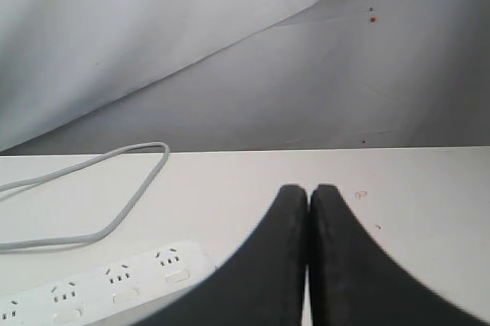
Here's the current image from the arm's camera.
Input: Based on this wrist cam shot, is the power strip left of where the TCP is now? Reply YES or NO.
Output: YES
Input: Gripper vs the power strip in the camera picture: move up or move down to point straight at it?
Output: Down, in the image.
